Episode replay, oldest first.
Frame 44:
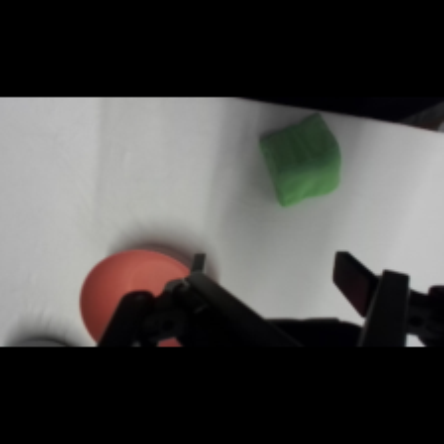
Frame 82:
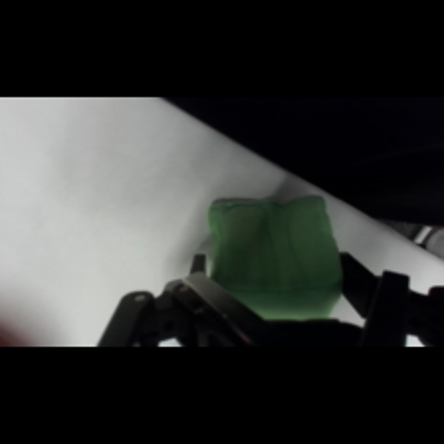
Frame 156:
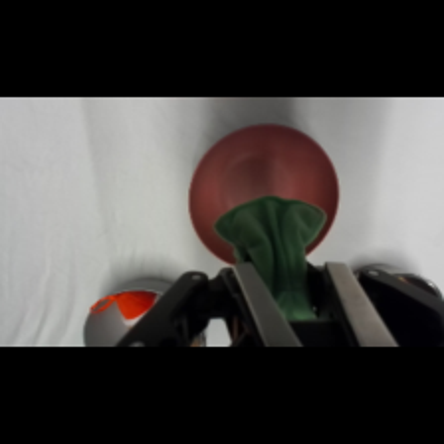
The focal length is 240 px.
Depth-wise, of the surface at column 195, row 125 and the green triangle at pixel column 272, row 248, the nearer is the green triangle at pixel column 272, row 248.
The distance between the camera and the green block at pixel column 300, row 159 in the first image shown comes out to 27 cm.
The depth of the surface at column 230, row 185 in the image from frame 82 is 17 cm.
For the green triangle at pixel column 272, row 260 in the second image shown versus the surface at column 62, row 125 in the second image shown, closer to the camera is the green triangle at pixel column 272, row 260 in the second image shown.
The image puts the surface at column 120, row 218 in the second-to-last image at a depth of 17 cm.
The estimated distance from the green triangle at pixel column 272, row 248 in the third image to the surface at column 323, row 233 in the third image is 19 cm.
